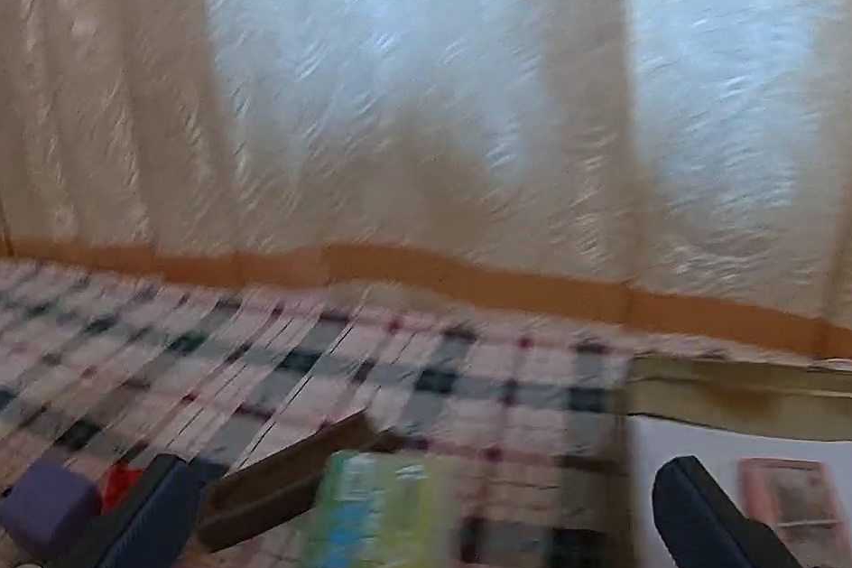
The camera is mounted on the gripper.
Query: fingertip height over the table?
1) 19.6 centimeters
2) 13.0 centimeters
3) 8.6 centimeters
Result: 3
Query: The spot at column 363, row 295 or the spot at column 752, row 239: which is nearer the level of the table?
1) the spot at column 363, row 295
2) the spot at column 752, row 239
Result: 1
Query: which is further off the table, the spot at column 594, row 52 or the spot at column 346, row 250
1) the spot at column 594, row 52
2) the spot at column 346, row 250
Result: 1
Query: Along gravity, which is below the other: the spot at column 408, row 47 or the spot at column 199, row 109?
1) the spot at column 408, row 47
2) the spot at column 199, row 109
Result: 2
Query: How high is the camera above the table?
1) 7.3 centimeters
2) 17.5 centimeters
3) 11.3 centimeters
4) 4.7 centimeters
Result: 2
